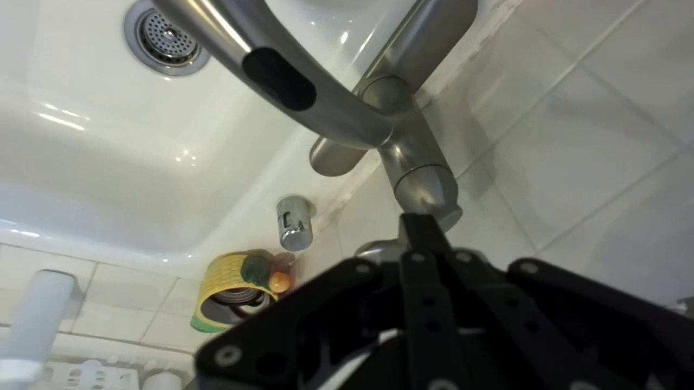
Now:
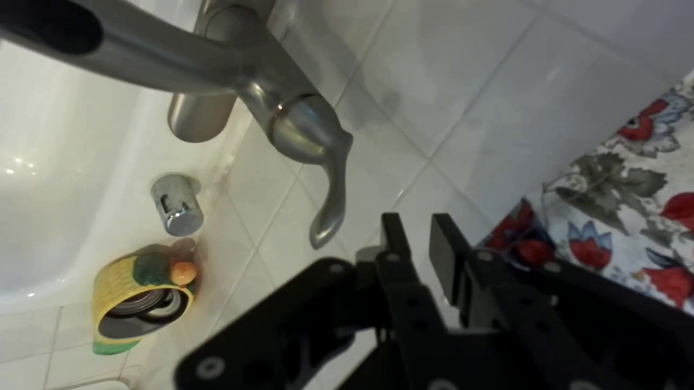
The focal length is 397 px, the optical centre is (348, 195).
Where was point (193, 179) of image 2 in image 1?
[312, 205]
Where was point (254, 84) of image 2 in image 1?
[395, 147]
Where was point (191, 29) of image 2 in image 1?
[351, 88]
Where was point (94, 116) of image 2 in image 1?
[253, 134]
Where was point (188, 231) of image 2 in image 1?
[297, 248]
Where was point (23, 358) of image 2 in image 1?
[137, 310]
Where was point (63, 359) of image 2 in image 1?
[162, 322]
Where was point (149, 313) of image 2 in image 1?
[240, 307]
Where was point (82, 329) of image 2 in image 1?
[187, 301]
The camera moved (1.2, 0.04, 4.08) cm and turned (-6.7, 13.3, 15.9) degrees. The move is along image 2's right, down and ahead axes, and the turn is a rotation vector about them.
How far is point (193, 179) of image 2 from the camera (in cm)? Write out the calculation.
Match in image 1: (312, 205)
Lens distortion: small
Without the rotation = (312, 205) rotated by (6.7, -13.3, -15.9) degrees = (214, 181)
Parallax in x = 214 - 193 = 21 px
Pixels from centre = 214 - 348 = -134 px
Depth = (focal length · move right - pixels from centre · move ahead) / parallax = (397 · 1.2 - (-134) · 4.08) / 21 = (476.4 - (-546.72)) / 21 = 1023.12 / 21 = 48.7 cm
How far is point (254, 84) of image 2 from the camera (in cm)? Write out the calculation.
Match in image 1: (395, 147)
Lens distortion: small
Without the rotation = (395, 147) rotated by (6.7, -13.3, -15.9) degrees = (282, 101)
Parallax in x = 282 - 254 = 28 px
Pixels from centre = 282 - 348 = -66 px
Depth = (focal length · move right - pixels from centre · move ahead) / parallax = (397 · 1.2 - (-66) · 4.08) / 28 = (476.4 - (-269.28)) / 28 = 745.68 / 28 = 26.6 cm
